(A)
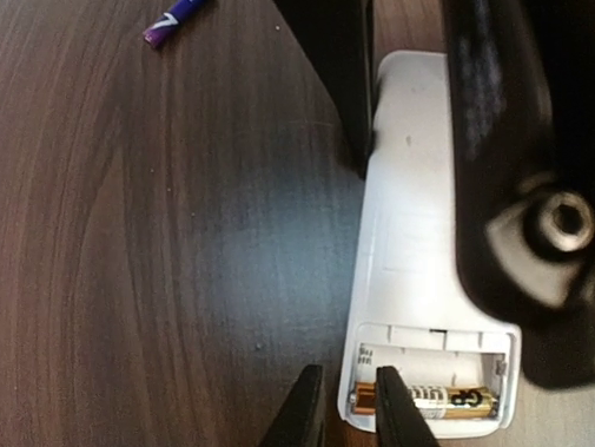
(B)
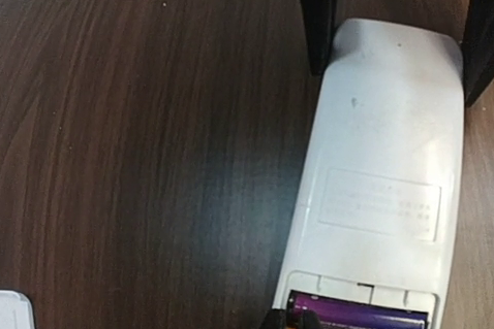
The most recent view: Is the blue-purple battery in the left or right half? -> right
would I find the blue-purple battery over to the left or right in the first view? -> left
